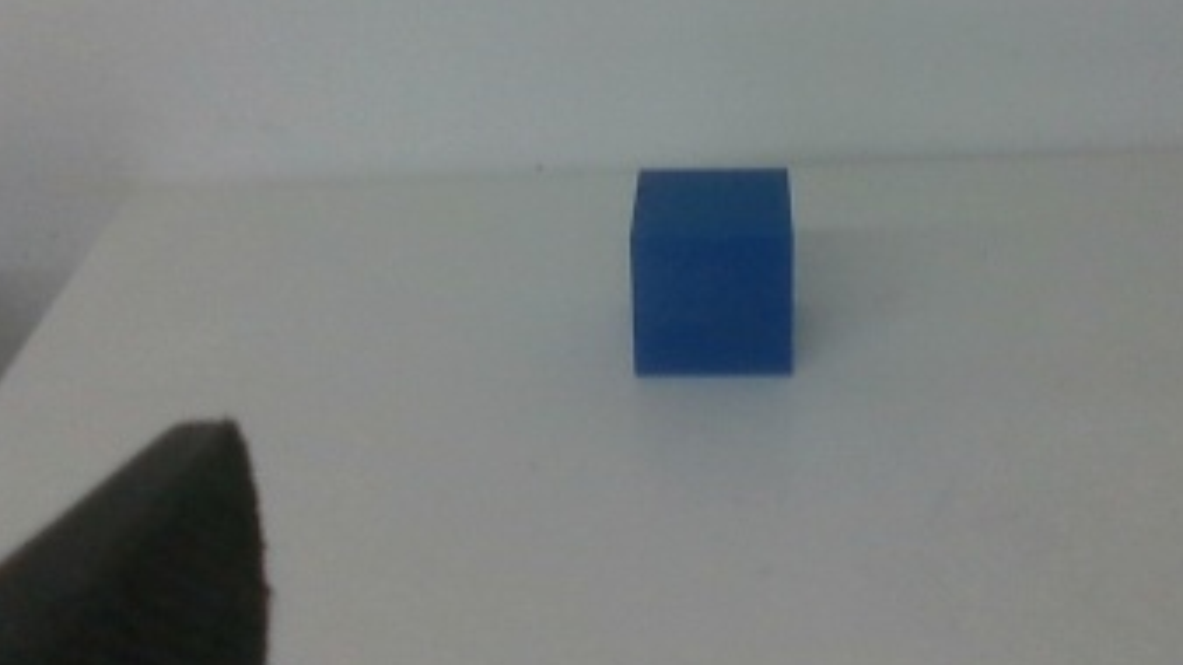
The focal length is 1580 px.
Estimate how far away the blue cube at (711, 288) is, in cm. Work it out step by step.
Real span ≈ 6.6 cm
Edge pixels: (709, 173), (714, 373)
Apparent span = √((714 − 709)² + (373 − 173)²) = 200 px
Distance = focal length × real span ÷ apparent span = 1580 × 6.6 ÷ 200 = 52.1 cm
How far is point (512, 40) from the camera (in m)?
0.624
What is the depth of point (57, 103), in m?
0.632
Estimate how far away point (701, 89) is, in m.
0.633
